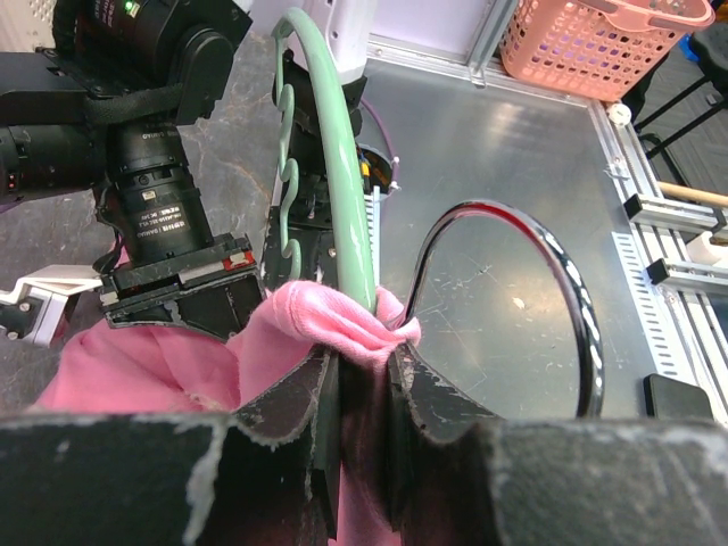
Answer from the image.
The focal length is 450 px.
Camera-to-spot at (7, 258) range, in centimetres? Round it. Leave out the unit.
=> 41
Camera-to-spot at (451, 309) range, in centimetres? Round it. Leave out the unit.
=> 49
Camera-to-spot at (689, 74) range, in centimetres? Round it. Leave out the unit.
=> 257
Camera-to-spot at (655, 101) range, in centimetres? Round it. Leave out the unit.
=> 233
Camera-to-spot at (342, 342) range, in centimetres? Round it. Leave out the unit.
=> 11
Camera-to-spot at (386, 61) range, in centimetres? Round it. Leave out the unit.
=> 71
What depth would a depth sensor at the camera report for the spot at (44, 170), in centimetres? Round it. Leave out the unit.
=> 23
